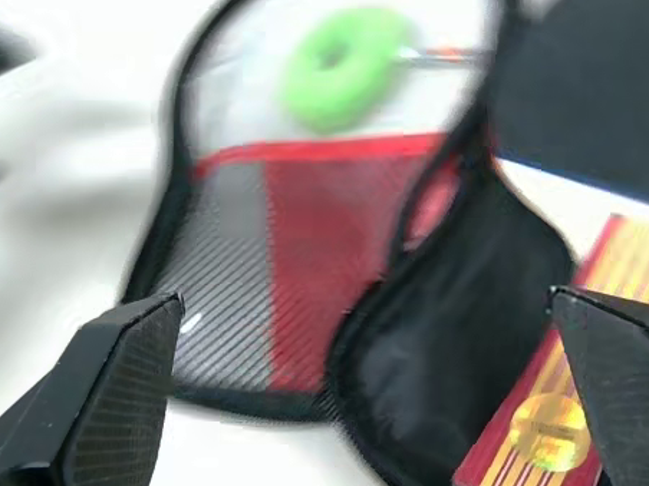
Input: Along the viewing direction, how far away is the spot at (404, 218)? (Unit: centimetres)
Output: 22.3 centimetres
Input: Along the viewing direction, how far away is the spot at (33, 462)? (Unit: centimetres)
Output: 5.7 centimetres
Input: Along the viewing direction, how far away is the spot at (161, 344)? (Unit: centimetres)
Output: 9.3 centimetres
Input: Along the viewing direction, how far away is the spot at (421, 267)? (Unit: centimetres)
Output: 20.7 centimetres
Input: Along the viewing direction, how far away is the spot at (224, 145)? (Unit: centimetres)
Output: 29.3 centimetres
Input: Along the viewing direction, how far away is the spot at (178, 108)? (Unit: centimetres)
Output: 31.6 centimetres
